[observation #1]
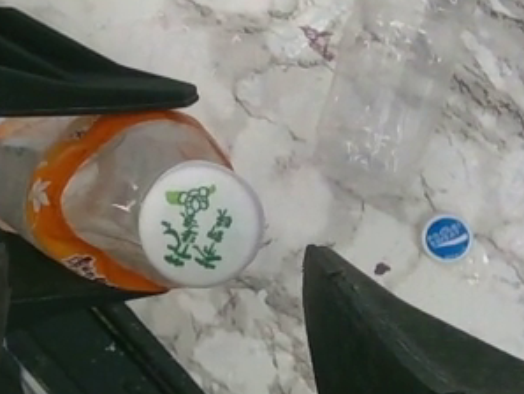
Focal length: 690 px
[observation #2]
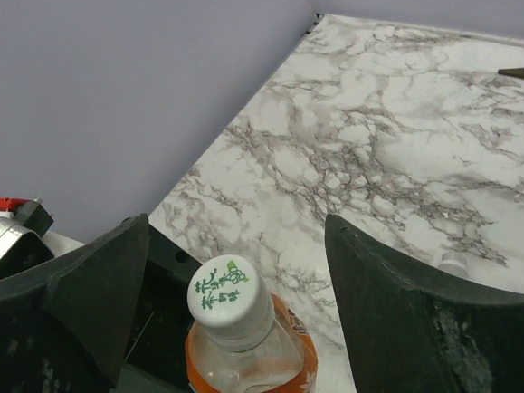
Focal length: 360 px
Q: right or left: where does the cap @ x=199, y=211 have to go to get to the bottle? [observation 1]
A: left
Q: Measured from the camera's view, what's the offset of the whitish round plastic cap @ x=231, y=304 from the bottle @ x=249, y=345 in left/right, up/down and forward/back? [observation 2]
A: 0.6cm left; 2.1cm up; 1.2cm back
